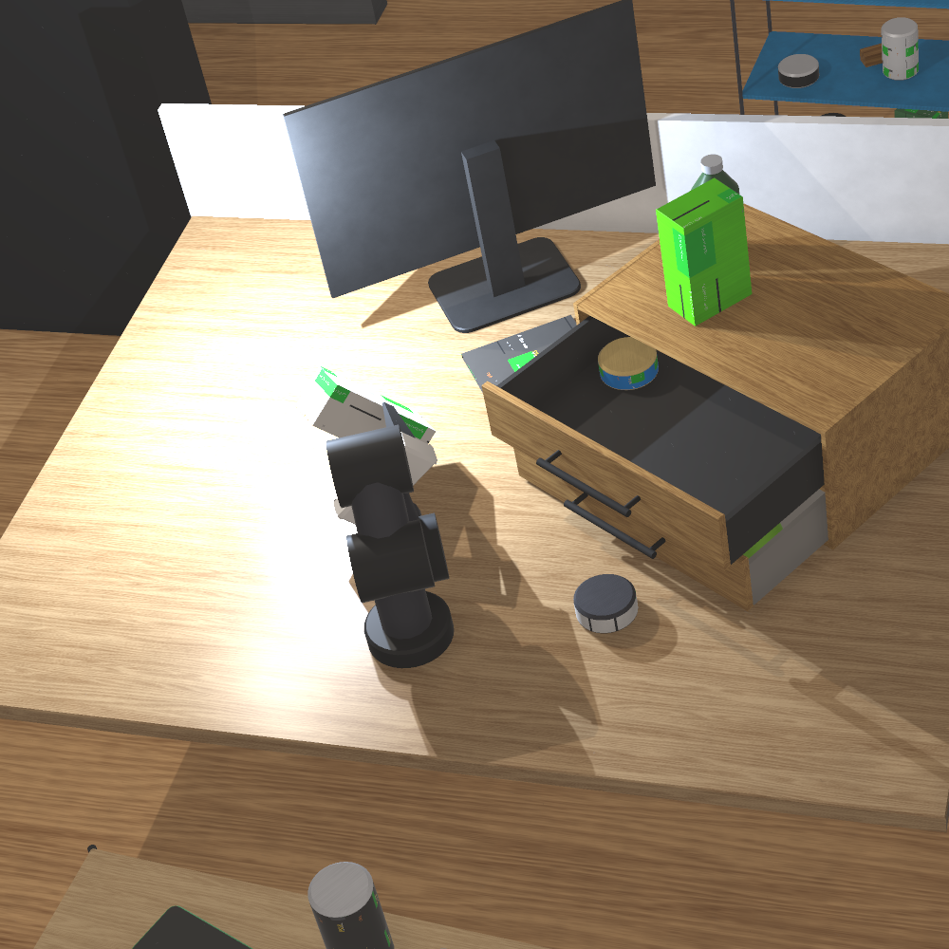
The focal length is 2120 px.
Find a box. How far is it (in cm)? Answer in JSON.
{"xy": [704, 251], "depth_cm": 288.4}
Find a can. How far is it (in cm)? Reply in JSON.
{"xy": [627, 363], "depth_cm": 302.4}
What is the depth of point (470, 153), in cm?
324.6
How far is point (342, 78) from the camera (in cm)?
571.5
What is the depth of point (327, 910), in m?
2.076
